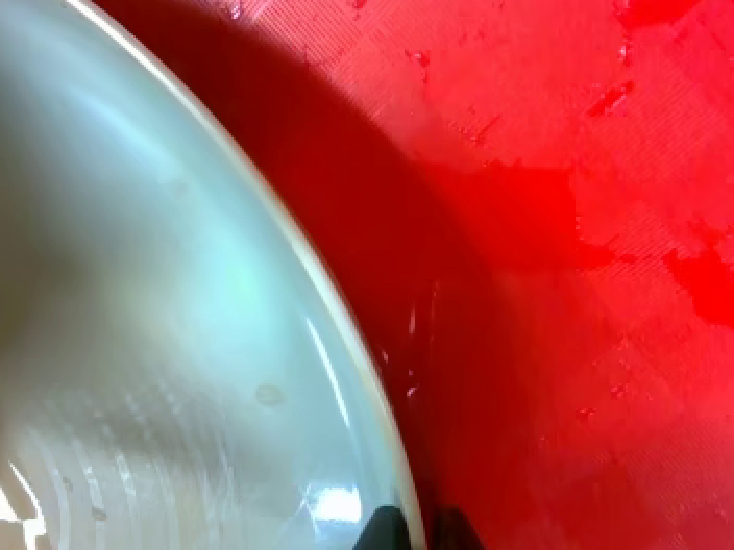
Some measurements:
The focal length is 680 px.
[INFO] the surface at [282, 230] depth from viewpoint: 9.2cm
[INFO] the surface at [649, 463] distance from lens: 8.7cm
[INFO] the surface at [691, 430] z distance from camera: 8.4cm
[INFO] the surface at [626, 284] camera distance: 8.3cm
[INFO] point-to-point distance the surface at [282, 230]–the surface at [626, 284]: 4.5cm
[INFO] the surface at [1, 540] distance from viewpoint: 11.9cm
